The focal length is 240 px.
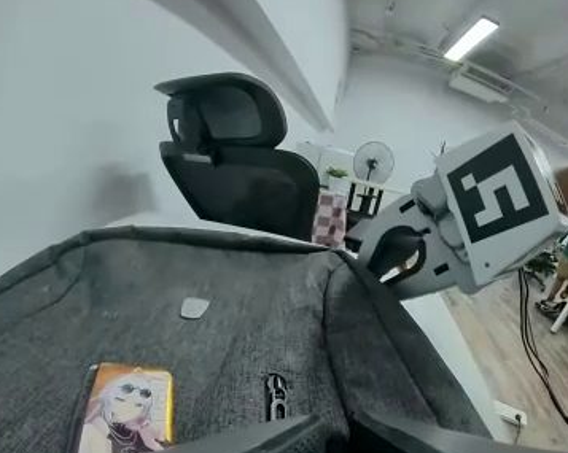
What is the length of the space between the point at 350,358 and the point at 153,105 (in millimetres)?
899

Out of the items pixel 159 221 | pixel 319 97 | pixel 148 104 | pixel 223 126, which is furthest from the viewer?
pixel 319 97

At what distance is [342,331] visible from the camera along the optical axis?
5.01 inches

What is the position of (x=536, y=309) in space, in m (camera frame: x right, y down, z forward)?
(3.025, 0.790, 1.801)

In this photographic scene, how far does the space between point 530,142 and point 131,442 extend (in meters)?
0.25

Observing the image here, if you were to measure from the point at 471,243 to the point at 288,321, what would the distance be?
130 millimetres

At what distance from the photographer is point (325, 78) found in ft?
8.25

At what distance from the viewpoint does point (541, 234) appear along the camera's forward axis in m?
0.09

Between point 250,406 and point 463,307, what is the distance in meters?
2.37

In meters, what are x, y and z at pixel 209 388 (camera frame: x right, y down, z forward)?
(-0.042, 0.078, 0.103)

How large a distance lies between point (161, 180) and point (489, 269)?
932 millimetres

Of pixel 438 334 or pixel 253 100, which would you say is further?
pixel 253 100

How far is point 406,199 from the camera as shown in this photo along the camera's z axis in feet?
0.65

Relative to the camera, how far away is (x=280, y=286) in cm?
18.7

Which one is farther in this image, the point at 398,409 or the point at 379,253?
the point at 379,253

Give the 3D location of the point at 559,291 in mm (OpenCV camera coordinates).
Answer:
(3323, 537, 1708)

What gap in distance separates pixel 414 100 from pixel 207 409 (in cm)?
514.5

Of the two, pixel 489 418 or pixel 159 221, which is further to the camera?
pixel 159 221

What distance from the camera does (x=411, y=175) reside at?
13.704 ft

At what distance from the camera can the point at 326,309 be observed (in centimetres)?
15.5

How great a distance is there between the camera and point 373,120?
13.891 feet

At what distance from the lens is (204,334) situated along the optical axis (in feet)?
0.47

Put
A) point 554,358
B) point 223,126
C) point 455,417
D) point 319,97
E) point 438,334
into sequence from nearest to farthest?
point 455,417, point 438,334, point 223,126, point 554,358, point 319,97
